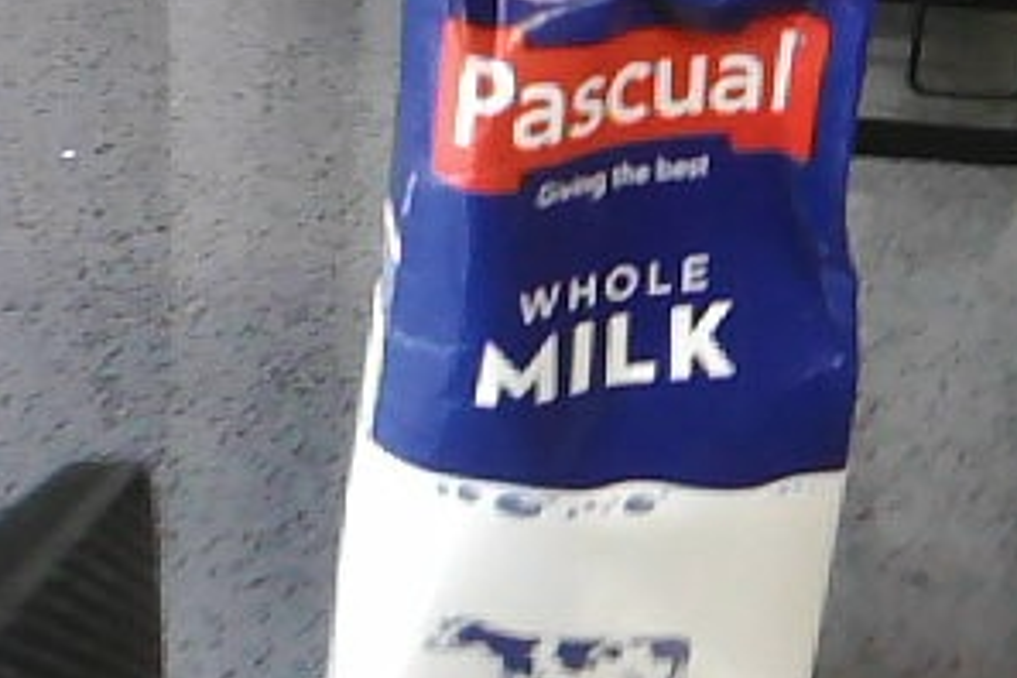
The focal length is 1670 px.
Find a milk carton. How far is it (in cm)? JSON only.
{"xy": [607, 388], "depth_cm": 22.4}
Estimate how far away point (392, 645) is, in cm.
24.2
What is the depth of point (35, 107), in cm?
51.8
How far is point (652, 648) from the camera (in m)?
0.246
